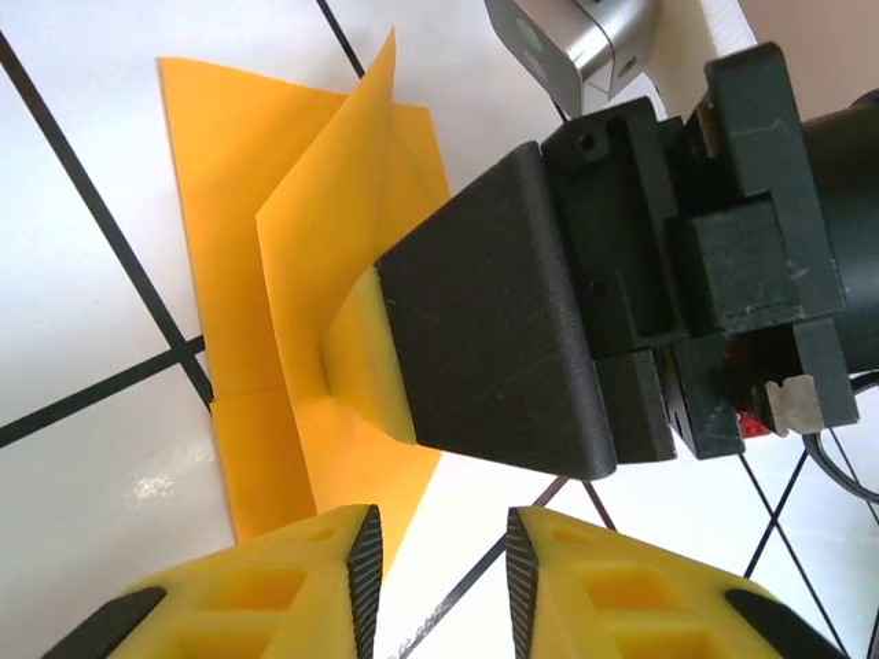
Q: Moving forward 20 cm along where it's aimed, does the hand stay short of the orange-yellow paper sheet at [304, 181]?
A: no
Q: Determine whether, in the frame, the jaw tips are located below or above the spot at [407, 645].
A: above
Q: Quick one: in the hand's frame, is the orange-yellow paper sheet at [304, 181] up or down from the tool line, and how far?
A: up: 4.1 cm
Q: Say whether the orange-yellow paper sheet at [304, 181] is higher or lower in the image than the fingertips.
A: higher
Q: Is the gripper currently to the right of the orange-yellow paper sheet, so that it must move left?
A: yes
